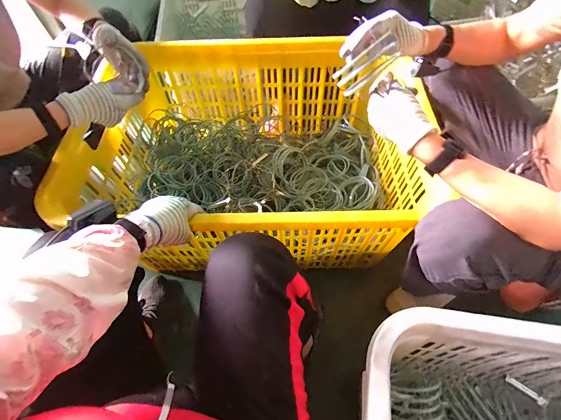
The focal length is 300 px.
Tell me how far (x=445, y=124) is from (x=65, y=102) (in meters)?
0.846

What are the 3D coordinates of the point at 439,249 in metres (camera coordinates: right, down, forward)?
(0.248, 0.062, 0.476)

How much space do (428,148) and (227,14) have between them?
51.45 inches

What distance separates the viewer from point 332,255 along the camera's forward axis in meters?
0.766

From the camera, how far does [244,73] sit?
3.014 ft

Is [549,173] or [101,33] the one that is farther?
[101,33]

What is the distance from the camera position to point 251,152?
103.8 centimetres

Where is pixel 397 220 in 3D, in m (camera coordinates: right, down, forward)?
(0.204, 0.019, 0.529)

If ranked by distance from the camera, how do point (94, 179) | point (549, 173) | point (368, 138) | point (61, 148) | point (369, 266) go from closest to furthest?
point (549, 173), point (61, 148), point (94, 179), point (369, 266), point (368, 138)

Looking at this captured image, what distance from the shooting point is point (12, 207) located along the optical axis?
58.8cm

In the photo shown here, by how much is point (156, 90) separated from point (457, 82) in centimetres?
84.1

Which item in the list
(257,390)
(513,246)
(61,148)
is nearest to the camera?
(257,390)

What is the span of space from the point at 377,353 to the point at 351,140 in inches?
27.66

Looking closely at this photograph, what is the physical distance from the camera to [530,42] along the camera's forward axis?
594 mm

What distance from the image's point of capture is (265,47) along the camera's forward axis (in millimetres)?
889

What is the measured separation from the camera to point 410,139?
0.488m

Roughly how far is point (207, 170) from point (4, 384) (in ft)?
2.461

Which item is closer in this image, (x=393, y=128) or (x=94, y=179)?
(x=393, y=128)

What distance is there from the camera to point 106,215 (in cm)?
44.5

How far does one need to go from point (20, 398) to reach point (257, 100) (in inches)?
35.39

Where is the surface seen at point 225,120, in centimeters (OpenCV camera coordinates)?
(-18.5, -30.3, 103.5)

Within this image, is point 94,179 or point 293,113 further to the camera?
point 293,113

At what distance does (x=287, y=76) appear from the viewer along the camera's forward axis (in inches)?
35.91
